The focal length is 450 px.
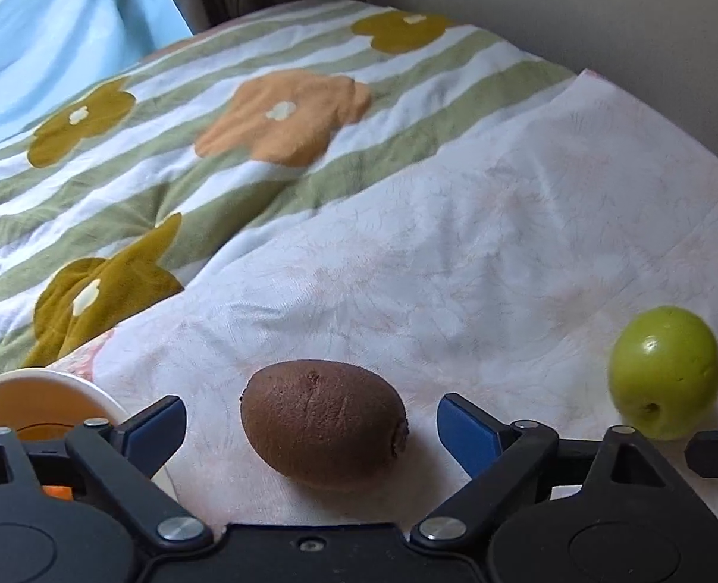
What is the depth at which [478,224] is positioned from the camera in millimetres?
237

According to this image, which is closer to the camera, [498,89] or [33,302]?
[33,302]

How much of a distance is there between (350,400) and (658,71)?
0.859m

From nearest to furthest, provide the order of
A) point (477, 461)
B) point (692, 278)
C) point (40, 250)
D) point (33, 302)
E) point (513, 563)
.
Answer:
point (513, 563) → point (477, 461) → point (692, 278) → point (33, 302) → point (40, 250)

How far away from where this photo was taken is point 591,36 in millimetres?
691

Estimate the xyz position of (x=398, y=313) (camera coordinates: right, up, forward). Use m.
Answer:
(0.019, -0.010, 0.207)

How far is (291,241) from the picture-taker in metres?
0.266

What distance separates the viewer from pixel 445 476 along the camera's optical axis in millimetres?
162

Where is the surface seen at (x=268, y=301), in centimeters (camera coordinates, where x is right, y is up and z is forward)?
(-4.5, -0.5, 21.9)

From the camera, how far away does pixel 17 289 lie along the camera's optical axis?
1.683 feet

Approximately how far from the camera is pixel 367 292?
21.6cm

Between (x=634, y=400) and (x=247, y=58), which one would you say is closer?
(x=634, y=400)

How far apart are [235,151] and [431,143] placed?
280mm

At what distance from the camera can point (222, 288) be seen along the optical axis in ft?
0.779

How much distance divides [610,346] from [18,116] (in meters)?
1.477

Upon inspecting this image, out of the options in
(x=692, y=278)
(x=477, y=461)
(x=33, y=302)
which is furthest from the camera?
(x=33, y=302)

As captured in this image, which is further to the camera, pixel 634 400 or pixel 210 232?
pixel 210 232

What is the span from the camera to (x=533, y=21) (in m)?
0.784

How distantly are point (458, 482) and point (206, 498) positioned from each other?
0.103 m

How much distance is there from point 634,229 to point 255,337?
8.84 inches

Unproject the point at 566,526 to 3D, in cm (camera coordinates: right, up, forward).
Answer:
(3.5, -3.7, 5.9)

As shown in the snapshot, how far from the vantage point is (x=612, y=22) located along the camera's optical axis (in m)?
0.628

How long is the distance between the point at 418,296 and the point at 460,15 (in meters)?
1.040
